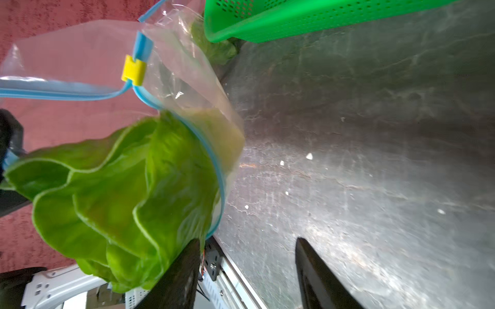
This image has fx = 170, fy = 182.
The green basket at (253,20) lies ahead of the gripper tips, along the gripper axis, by 0.177 meters.
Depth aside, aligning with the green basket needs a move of 0.008 meters to the right and 0.124 meters up.
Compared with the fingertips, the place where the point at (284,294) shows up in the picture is lower.
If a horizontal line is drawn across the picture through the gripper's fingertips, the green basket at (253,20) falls above it.
